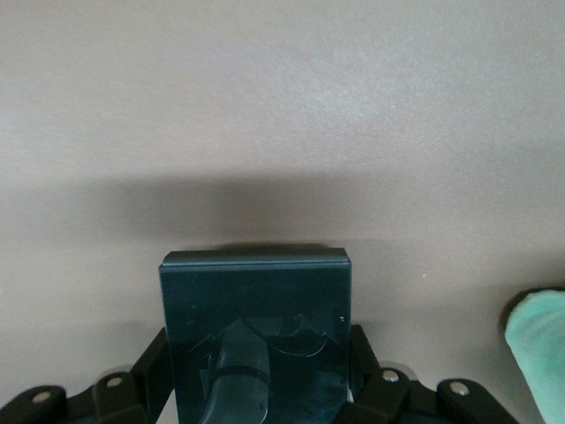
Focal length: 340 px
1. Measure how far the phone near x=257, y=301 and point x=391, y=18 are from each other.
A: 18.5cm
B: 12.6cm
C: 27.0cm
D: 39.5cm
B
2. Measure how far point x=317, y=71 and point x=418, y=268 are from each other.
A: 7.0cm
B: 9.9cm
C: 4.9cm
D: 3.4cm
B
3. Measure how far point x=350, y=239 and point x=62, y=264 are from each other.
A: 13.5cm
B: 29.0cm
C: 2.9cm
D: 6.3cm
A
